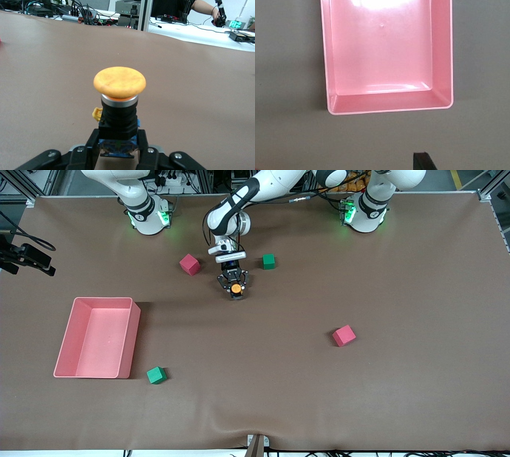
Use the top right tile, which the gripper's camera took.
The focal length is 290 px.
### Determine how far the end effector tips are from the pink bin at (385, 103). Answer in inches. Leave out the unit.
17.0

